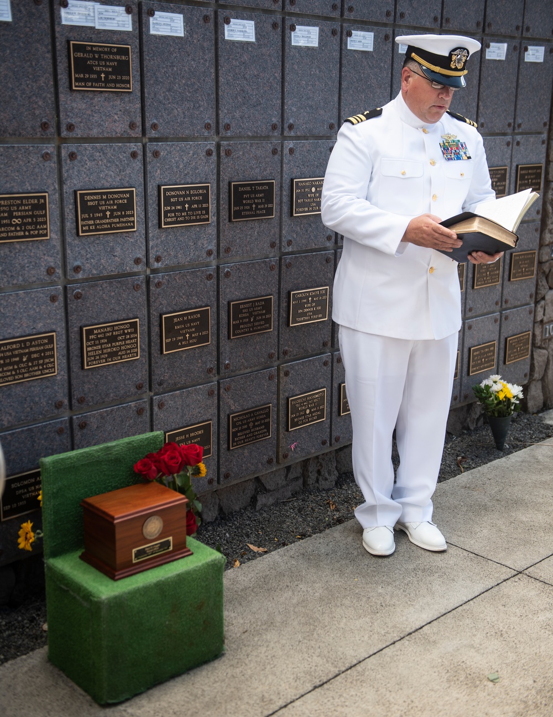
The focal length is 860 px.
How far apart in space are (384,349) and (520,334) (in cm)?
200

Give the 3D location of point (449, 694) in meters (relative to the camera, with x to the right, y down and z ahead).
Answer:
(0.51, 0.99, 2.55)

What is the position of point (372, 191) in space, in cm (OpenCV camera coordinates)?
(35, -61, 313)

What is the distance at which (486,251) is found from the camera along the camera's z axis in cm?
300

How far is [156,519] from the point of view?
2541 millimetres

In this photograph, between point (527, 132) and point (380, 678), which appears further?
point (527, 132)

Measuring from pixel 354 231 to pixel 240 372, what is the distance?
83 centimetres

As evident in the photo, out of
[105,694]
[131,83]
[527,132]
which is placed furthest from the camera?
[527,132]

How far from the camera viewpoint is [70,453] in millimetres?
2570

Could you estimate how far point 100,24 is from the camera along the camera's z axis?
2.80 meters

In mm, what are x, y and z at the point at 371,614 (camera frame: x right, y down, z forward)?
(327, 883, 2969)

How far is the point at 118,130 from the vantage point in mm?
2926

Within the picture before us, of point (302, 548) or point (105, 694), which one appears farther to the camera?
point (302, 548)

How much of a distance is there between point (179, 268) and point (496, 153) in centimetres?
206

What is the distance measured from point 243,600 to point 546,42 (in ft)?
11.0

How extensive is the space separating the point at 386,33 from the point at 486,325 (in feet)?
5.58

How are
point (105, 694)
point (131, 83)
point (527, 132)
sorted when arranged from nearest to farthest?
point (105, 694) → point (131, 83) → point (527, 132)

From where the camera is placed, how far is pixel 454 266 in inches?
130

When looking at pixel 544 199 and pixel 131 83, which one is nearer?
pixel 131 83

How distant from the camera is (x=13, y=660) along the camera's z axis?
2.69 metres

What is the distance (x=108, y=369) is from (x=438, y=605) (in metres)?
1.44

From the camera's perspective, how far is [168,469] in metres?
2.67

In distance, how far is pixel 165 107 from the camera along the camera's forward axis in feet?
10.00
